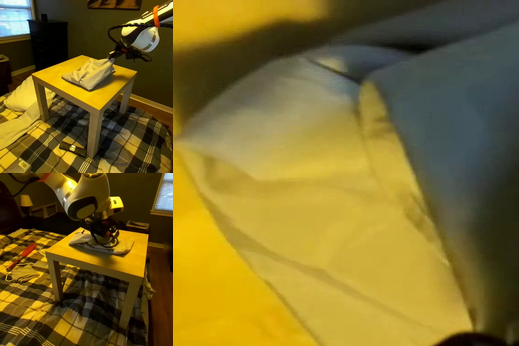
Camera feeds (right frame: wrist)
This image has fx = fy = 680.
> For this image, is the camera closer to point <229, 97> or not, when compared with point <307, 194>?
yes
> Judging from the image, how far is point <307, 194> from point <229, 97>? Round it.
5cm
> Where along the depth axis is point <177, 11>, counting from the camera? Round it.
21cm
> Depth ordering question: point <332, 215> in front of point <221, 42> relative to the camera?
no
